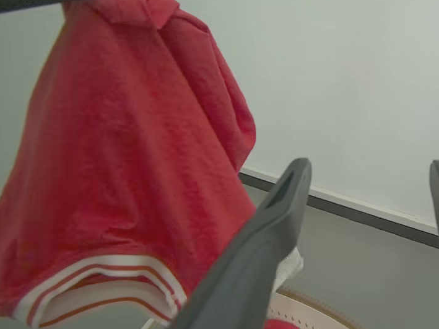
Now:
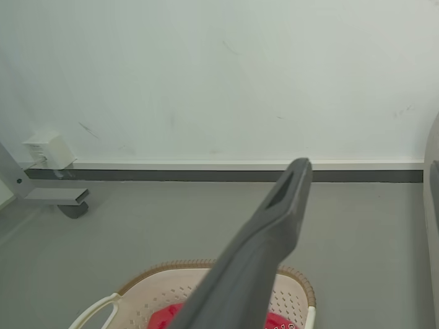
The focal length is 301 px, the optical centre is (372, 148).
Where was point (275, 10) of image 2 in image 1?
[401, 72]
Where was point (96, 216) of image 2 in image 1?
hidden
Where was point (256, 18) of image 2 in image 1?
[381, 75]
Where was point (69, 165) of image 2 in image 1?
hidden
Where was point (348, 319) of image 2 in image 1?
out of view
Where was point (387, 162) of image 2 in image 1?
out of view
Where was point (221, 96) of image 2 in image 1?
[328, 132]
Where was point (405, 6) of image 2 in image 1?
out of view
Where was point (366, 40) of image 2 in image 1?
out of view
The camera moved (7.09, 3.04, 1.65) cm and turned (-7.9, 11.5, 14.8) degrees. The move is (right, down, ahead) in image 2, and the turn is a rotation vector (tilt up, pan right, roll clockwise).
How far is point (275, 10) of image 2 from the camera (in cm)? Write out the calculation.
Match in image 1: (401, 72)
Lens distortion: small
Without the rotation = (401, 72) rotated by (7.9, -11.5, -14.8) degrees = (314, 28)
Disparity in x = 314 - 275 = 39 px
Pixels from centre = 314 - 372 = -58 px
Depth = (focal length · move right - pixels from centre · move ahead) / disparity = (301 · 7.09 - (-58) · 1.65) / 39 = (2134.09 - (-95.7)) / 39 = 2229.79 / 39 = 57.2 cm
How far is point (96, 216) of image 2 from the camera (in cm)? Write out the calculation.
Match in image 1: hidden, so can't triangulate
Depth by eye ≈ 76.4 cm
